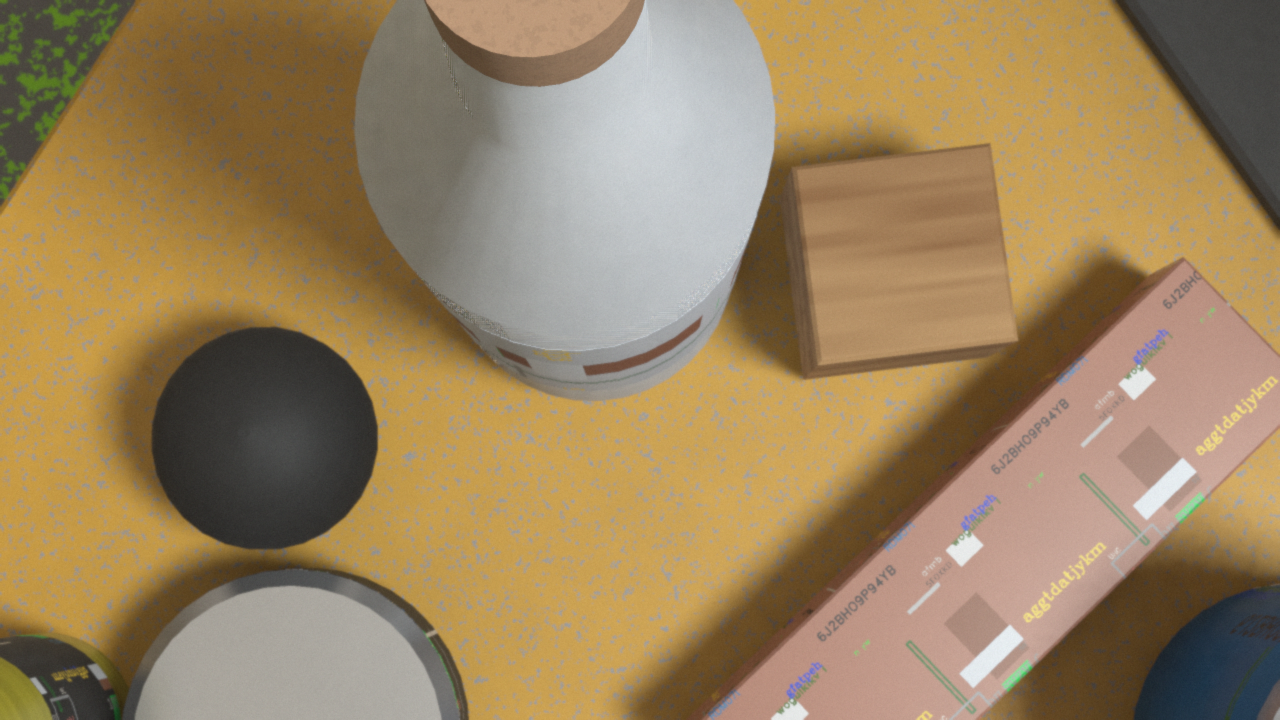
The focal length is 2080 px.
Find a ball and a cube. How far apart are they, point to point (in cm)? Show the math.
Ball: pixel (264, 438), depth ≈ 50.1 cm
Cube: pixel (897, 261), depth ≈ 51.1 cm
Offset across the image ≈ 15.9 cm
Depth offset = 51.1 - 50.1 = 1.0 cm
Straight-line distance = √(offset across the image² + depth offset²) = √(15.9² + 1.0²) = 15.9 cm
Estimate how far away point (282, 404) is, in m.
0.503
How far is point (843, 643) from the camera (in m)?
0.515
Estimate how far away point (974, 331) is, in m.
0.509
